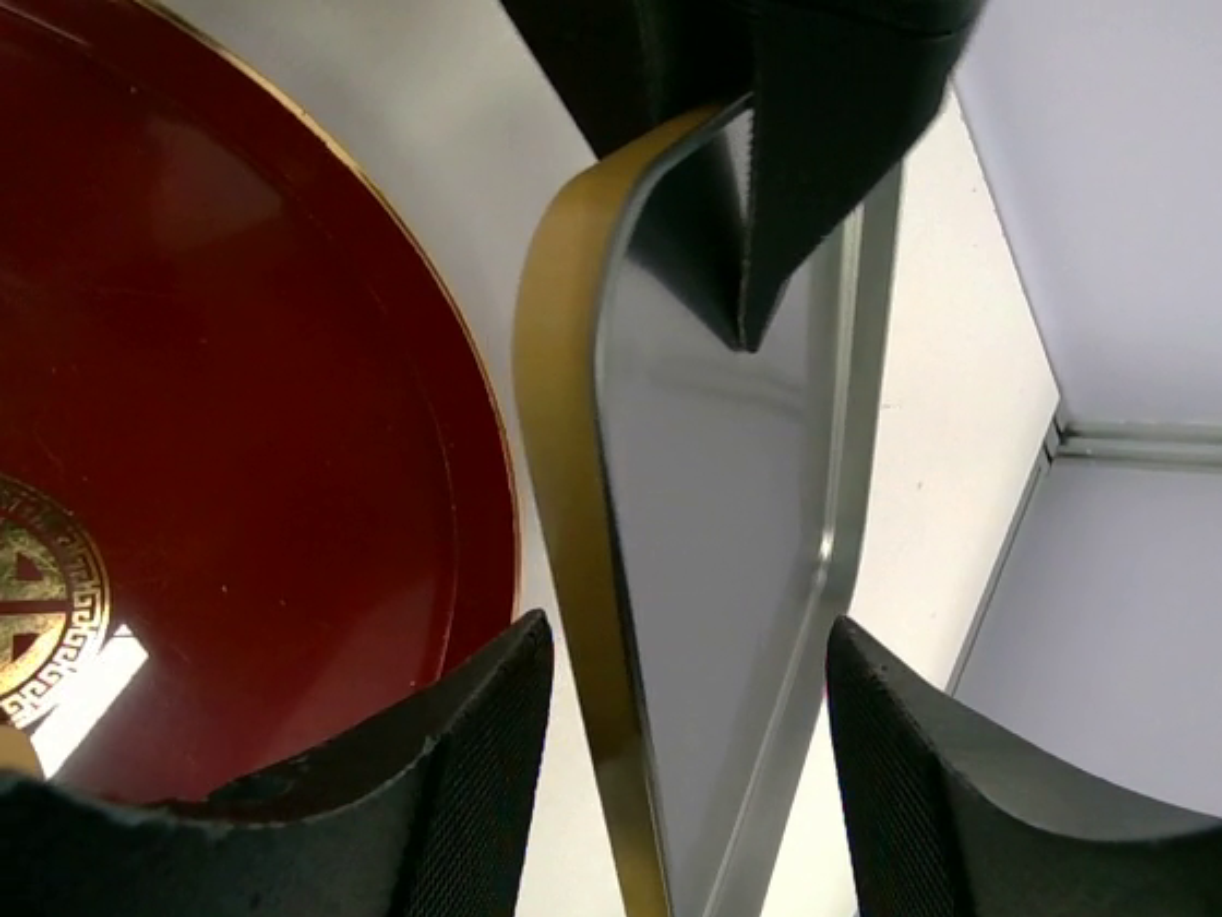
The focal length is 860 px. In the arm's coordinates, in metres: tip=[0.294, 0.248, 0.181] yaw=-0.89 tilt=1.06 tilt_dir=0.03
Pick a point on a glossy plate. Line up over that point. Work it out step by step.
Glossy plate: at (258, 536)
Spot straight below the gripper: (662, 621)
Error right in the picture: about -0.012 m
Error up in the picture: about 0.002 m
Picture right, in the arm's axes = (cos(yaw), sin(yaw)) = (cos(-0.89), sin(-0.89)) = (0.629, -0.777)
Picture up, in the arm's axes = (-sin(yaw), cos(yaw)) = (0.777, 0.629)
Move = error right * picture right + error up * picture up = -0.012 * (0.629, -0.777) + 0.002 * (0.777, 0.629) = (-0.006, 0.011) m
Target = tip + move = (0.294, 0.248) + (-0.006, 0.011) = (0.288, 0.259) m
Distance to move = sqrt((-0.006)^2 + 0.011^2) = 0.013 m
Lined up to begin with (within 0.02 m)? 0.013 < 0.02, so yes
